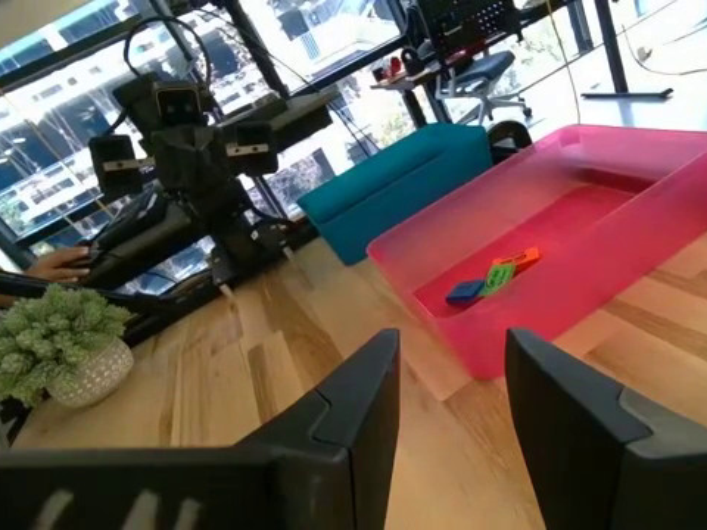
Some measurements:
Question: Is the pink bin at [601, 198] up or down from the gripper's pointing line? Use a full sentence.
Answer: For pointing at the pink bin at [601, 198], the required vertical shift in the gripper's frame is down.

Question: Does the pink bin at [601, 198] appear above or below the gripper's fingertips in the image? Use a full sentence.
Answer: In the image, the pink bin at [601, 198] is above the gripper's fingertips.

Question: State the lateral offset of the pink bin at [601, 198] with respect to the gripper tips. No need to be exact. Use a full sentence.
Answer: In the left-right direction, the pink bin is displaced from the claw by 7 in to the right.

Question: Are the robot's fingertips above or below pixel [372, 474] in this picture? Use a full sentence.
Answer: The robot's fingertips appear above pixel [372, 474] in the picture.

